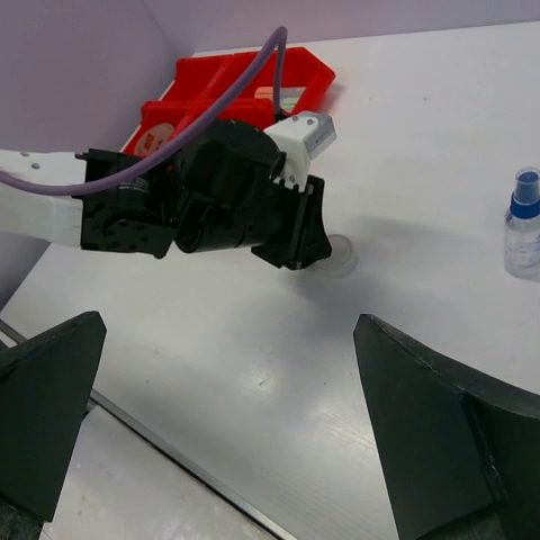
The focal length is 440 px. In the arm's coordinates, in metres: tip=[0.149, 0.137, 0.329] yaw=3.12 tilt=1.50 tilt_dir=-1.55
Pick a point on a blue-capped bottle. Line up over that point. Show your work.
Blue-capped bottle: pixel (524, 236)
Spot straight below the gripper: (408, 479)
Offset right in the picture ≈ 0.142 m
Offset up in the picture ≈ 0.168 m
Picture right, in the arm's axes = (cos(yaw), sin(yaw)) = (cos(3.12), sin(3.12)) = (-1.000, 0.022)
Picture up, in the arm's axes = (-sin(yaw), cos(yaw)) = (-0.022, -1.000)
Move = offset right × picture right + offset up × picture up = 0.142 × (-1.000, 0.022) + 0.168 × (-0.022, -1.000) = (-0.146, -0.165) m
New position = tip + move = (0.149, 0.137) + (-0.146, -0.165) = (0.003, -0.028) m
Length of the move = √((-0.146)² + (-0.165)²) = 0.220 m
Lined up before the move (within 0.02 m)? 0.220 ≥ 0.02, so no
